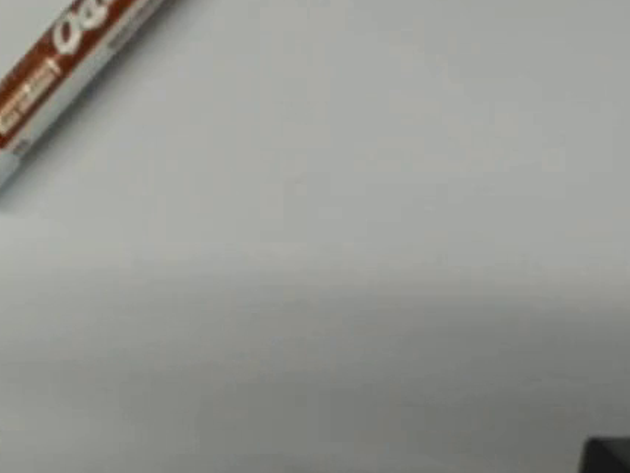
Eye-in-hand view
Input: Estimate the camera's range to the surface at (389,65). Measure in centimetres. Roughly is fine.
Output: approx. 29 cm
Input: Find the depth of the surface at (582,109). Measure in centimetres. Roughly is fine.
Output: approx. 30 cm
Input: From this vantage point, how far off is the surface at (620,65) (centimetres)? Roughly is fine.
Output: approx. 30 cm
Input: In this picture, how far from the camera is the surface at (439,375) (centimetres)? Roughly is fine.
Output: approx. 31 cm
